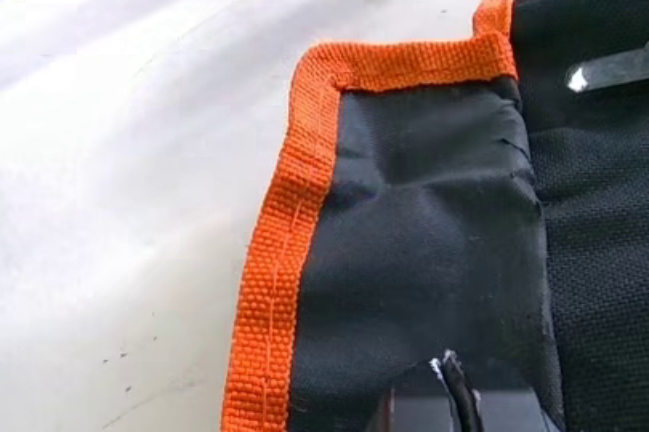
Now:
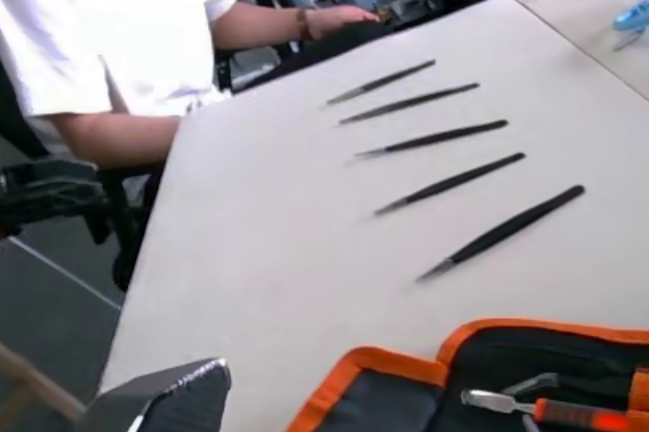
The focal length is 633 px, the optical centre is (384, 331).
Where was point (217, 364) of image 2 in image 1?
moved
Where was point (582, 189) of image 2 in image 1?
out of view
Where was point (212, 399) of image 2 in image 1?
on the gripper
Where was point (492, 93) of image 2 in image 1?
out of view
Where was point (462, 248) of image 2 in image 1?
out of view
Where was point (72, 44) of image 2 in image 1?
out of view
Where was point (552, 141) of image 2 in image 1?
out of view
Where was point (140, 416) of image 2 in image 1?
on the gripper
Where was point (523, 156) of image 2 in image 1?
out of view
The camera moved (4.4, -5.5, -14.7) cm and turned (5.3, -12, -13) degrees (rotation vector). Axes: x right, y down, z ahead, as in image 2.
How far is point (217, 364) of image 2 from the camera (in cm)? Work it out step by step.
Same point in image 1: it moved, so can't triangulate
Depth by eye ≈ 10.0 cm
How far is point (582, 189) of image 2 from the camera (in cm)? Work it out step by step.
Same point in image 1: out of view, so can't triangulate
Depth by eye ≈ 36.4 cm
